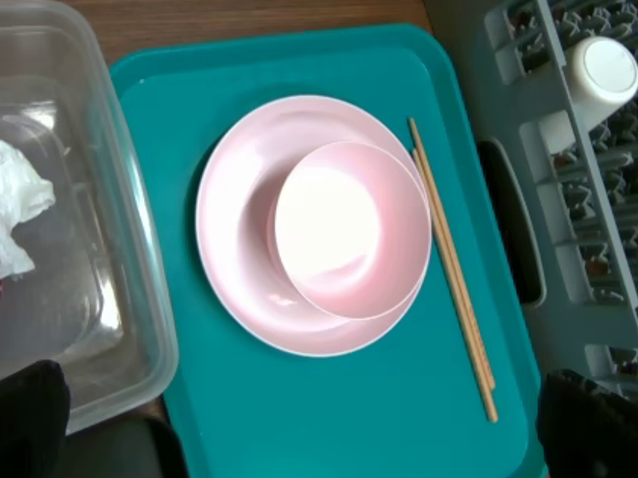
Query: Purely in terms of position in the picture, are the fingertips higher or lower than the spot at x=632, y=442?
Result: Higher
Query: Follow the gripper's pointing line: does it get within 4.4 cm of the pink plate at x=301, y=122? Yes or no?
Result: Yes
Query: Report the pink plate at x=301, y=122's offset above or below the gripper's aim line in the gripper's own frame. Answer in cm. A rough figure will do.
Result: 3 down
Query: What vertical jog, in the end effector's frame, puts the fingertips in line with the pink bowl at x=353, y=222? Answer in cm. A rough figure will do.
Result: 10 down
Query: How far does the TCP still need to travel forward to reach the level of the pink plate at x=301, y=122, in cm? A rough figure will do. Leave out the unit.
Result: 29
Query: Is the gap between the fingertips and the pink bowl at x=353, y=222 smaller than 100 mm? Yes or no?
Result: No
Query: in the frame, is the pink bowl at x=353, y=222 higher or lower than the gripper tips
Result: Higher
